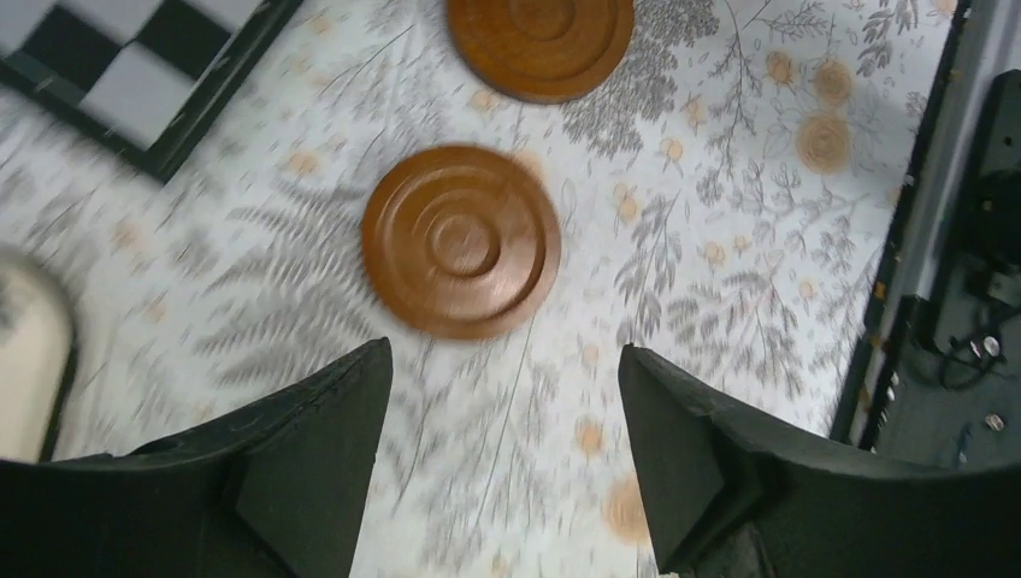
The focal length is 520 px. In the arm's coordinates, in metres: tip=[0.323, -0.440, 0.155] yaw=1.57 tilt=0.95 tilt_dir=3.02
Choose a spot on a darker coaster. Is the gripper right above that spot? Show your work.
Darker coaster: pixel (459, 222)
Where the gripper would land: (467, 344)
Offset right in the image ~ -0.005 m
Offset up in the image ~ 0.067 m
Image right, in the arm's axes = (cos(yaw), sin(yaw)) = (cos(1.57), sin(1.57)) = (0.001, 1.000)
Image up, in the arm's axes = (-sin(yaw), cos(yaw)) = (-1.000, 0.001)
Move = offset right * image right + offset up * image up = -0.005 * (0.001, 1.000) + 0.067 * (-1.000, 0.001) = (-0.067, -0.005) m
Target = tip + move = (0.323, -0.440) + (-0.067, -0.005) = (0.256, -0.445) m
Distance to move = sqrt((-0.067)**2 + (-0.005)**2) = 0.067 m
Lined up (within 0.02 m)? 0.067 >= 0.02, so no
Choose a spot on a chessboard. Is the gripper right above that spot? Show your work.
Chessboard: pixel (133, 65)
Where the gripper would land: (467, 344)
Offset right in the image ~ -0.166 m
Offset up in the image ~ 0.137 m
Image right, in the arm's axes = (cos(yaw), sin(yaw)) = (cos(1.57), sin(1.57)) = (0.001, 1.000)
Image up, in the arm's axes = (-sin(yaw), cos(yaw)) = (-1.000, 0.001)
Move = offset right * image right + offset up * image up = -0.166 * (0.001, 1.000) + 0.137 * (-1.000, 0.001) = (-0.137, -0.166) m
Target = tip + move = (0.323, -0.440) + (-0.137, -0.166) = (0.186, -0.606) m
Distance to move = sqrt((-0.137)**2 + (-0.166)**2) = 0.215 m
Lined up (within 0.02 m)? 0.215 >= 0.02, so no
